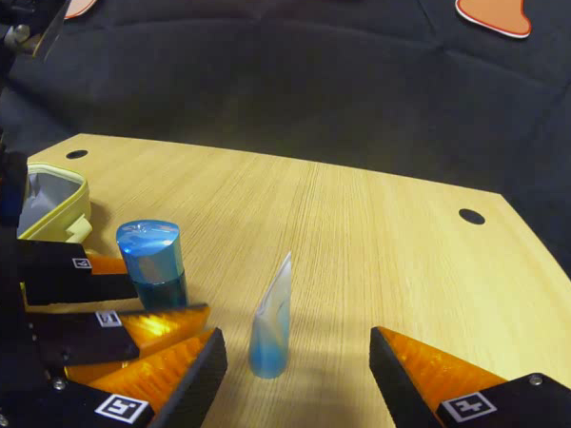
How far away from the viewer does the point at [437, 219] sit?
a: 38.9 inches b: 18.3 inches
b: 18.3 inches
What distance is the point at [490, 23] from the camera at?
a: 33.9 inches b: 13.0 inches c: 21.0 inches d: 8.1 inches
b: 13.0 inches
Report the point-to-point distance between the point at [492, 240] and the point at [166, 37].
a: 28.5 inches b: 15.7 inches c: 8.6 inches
a: 28.5 inches
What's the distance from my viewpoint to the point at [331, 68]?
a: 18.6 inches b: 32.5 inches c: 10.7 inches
a: 18.6 inches
